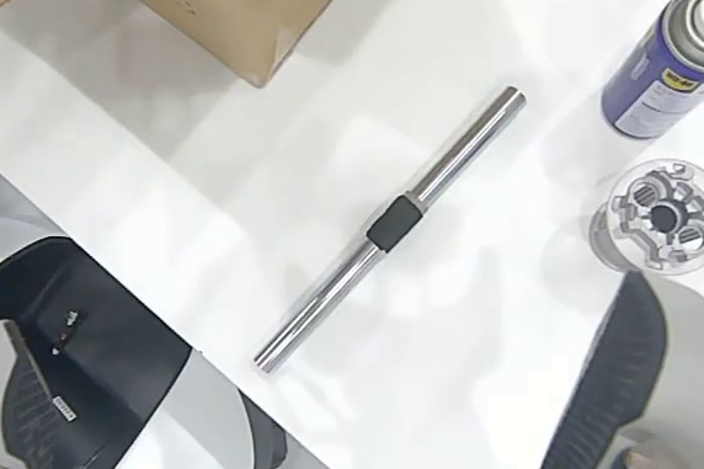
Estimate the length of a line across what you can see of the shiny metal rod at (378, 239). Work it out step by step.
True size ≈ 23.2 cm
Opposite edges: (258, 367), (519, 91)
Size in the image = √((519 - 258)² + (367 - 91)²) = 380 px
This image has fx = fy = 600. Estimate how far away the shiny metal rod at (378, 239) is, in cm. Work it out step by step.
Distance = focal length × true size / size in the image = 600 × 23.2 / 380 = 36.6 cm
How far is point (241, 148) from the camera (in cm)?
38.9
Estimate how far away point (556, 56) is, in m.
0.36
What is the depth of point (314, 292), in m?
0.37
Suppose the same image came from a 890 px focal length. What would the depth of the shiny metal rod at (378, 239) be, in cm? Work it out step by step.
Distance = focal length × true size / size in the image = 890 × 23.2 / 380 = 54.3 cm
